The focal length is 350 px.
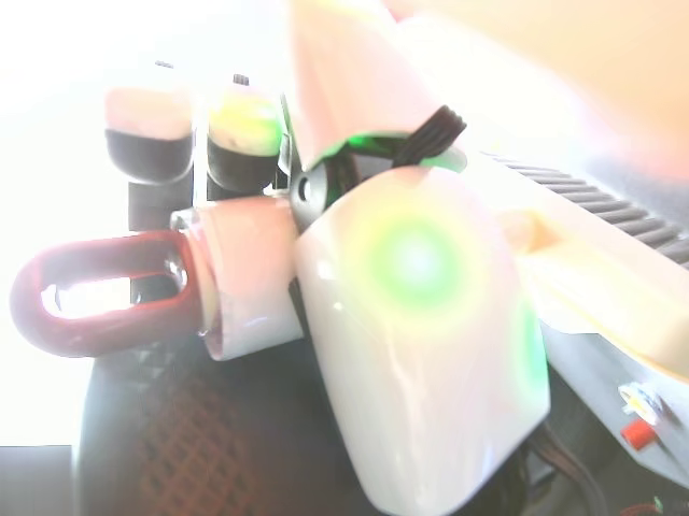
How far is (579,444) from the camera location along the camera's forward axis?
60.4 centimetres

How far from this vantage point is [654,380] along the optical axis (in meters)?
0.311

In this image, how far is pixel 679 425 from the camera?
0.329m

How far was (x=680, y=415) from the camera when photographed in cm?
31.1
